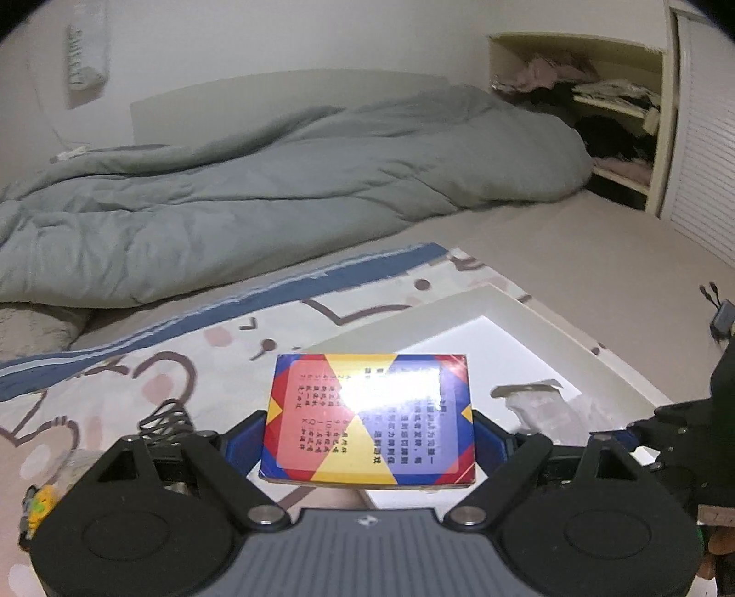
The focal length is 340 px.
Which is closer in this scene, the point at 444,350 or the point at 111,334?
the point at 444,350

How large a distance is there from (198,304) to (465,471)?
1.738 ft

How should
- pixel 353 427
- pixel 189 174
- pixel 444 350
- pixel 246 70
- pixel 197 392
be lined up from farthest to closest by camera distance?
pixel 246 70
pixel 189 174
pixel 444 350
pixel 197 392
pixel 353 427

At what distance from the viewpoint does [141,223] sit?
1.689 ft

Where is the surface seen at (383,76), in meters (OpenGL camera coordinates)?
(0.057, 0.923, -0.969)

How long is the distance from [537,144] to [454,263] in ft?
2.30

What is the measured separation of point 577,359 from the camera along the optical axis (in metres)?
0.33

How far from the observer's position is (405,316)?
0.39 m

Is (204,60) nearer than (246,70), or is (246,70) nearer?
(204,60)

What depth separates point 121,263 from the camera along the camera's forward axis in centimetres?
46.5

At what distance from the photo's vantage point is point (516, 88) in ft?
3.42

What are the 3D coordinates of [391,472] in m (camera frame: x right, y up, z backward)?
(0.009, -0.050, -0.117)

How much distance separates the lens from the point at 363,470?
0.388ft

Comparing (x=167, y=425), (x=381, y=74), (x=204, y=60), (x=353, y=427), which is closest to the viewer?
(x=353, y=427)

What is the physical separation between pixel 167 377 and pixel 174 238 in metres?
0.29

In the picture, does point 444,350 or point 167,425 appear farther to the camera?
point 444,350

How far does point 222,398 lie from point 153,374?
0.11 metres

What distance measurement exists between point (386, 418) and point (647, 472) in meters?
0.09

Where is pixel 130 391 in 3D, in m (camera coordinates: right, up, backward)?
(-0.287, -0.069, -0.340)

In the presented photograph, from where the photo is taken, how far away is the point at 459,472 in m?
0.12

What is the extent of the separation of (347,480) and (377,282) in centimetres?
41.6

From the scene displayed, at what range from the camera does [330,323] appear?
17.22 inches

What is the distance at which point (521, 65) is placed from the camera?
1.11m
